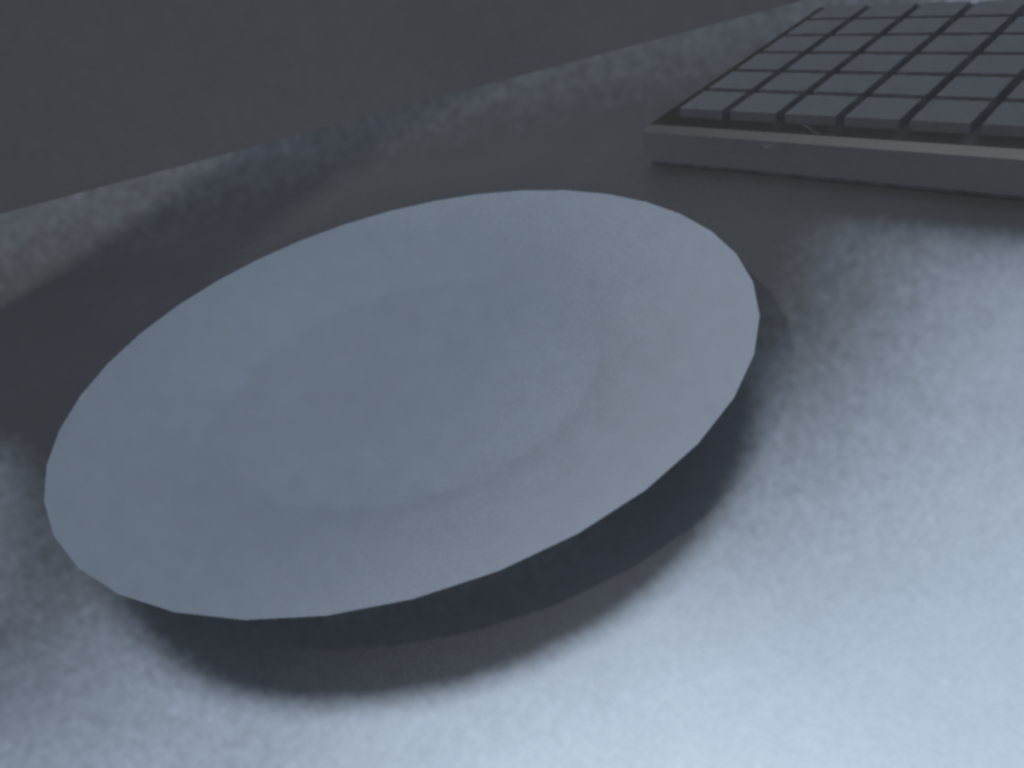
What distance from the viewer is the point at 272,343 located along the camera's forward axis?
0.823 feet

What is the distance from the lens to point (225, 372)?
240mm

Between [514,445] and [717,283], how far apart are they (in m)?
0.063

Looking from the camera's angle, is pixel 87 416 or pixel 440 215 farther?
pixel 440 215

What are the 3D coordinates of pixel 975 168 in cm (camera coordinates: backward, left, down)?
(-23.9, -12.3, -5.7)

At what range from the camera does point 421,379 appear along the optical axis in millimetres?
221

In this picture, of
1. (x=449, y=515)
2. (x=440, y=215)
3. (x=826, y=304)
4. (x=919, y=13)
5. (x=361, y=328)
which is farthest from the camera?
(x=919, y=13)

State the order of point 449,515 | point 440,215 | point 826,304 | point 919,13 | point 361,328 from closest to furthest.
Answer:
1. point 449,515
2. point 826,304
3. point 361,328
4. point 440,215
5. point 919,13

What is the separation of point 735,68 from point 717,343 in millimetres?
182

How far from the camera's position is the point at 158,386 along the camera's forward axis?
23.2 centimetres

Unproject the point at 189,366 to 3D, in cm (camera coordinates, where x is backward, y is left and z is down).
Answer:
(-23.9, 8.6, -0.5)

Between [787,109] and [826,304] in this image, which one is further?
[787,109]

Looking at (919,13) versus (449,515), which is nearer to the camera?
(449,515)

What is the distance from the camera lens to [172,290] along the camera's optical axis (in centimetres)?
31.0

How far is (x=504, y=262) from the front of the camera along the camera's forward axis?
25.8 cm

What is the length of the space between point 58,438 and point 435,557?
0.114 m

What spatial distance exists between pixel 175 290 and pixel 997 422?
0.254 metres

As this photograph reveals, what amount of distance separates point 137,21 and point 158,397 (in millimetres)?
408

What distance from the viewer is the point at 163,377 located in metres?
0.235

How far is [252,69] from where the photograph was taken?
0.566m

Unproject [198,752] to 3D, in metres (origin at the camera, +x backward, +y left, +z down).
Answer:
(-0.149, 0.052, 0.061)

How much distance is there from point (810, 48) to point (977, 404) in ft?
0.640

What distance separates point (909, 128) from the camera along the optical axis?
0.256m
